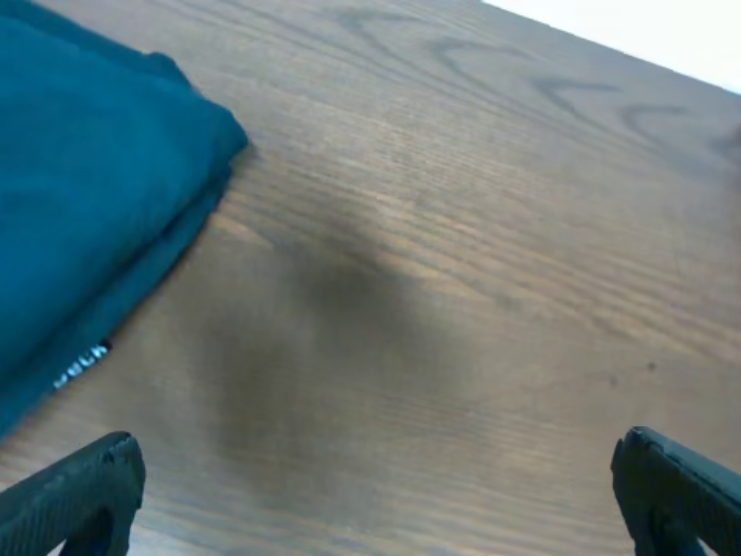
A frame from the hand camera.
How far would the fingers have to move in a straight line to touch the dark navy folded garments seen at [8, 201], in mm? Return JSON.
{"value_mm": 190}
